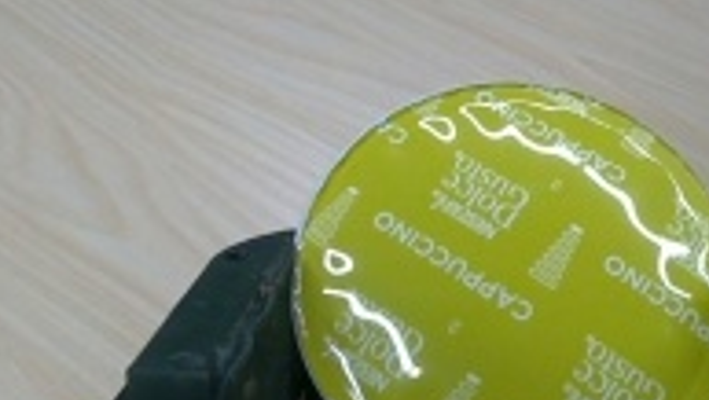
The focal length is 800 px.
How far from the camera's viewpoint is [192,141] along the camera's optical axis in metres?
0.336

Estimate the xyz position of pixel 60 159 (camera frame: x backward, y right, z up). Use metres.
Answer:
(-0.336, -0.116, 0.016)

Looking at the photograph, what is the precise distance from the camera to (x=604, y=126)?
9.2 cm

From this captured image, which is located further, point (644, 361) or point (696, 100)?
point (696, 100)

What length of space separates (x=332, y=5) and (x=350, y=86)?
0.057m

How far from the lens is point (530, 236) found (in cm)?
8.9

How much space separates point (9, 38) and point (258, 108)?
0.420 feet

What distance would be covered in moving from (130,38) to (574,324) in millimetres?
333

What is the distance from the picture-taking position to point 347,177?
0.310 ft

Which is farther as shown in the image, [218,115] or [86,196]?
[218,115]

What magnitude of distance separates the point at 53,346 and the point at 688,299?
0.241 metres

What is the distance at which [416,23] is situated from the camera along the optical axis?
0.376 m

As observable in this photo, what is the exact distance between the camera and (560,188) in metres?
0.090

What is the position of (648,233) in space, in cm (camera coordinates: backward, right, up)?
(-8.7, 3.3, -0.4)

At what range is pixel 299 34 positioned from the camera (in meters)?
0.376

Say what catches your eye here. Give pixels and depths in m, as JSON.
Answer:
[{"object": "yellow coffee capsule", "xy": [516, 291], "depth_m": 0.087}]

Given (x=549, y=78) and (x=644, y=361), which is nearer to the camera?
(x=644, y=361)

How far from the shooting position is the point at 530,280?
0.287ft
